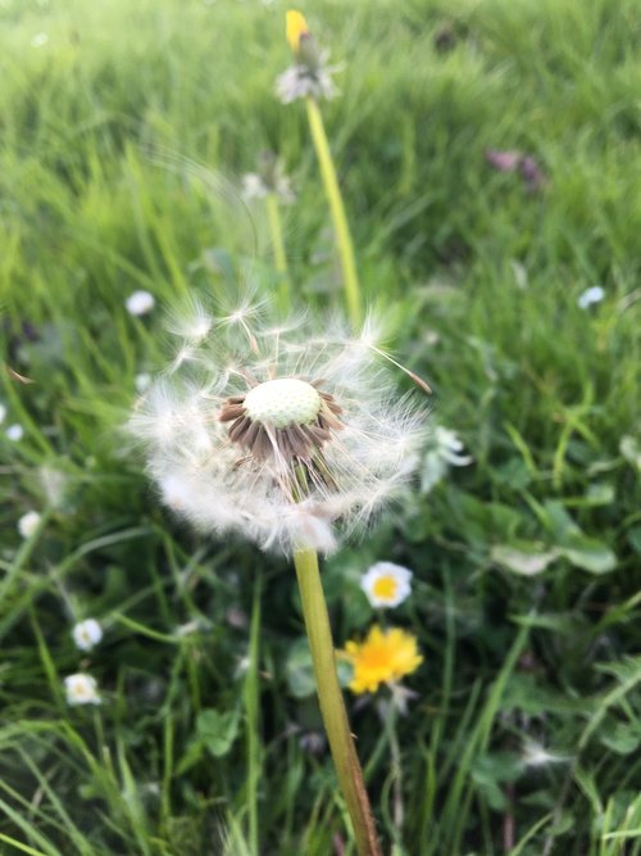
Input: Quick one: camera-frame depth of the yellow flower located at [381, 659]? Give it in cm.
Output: 43.5
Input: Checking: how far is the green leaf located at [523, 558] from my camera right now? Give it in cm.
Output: 44.4
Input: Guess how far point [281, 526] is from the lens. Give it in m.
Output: 0.328
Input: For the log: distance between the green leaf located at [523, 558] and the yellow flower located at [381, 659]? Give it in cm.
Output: 5.9
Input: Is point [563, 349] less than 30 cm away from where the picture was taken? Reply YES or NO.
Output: NO
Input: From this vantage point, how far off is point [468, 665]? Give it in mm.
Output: 452
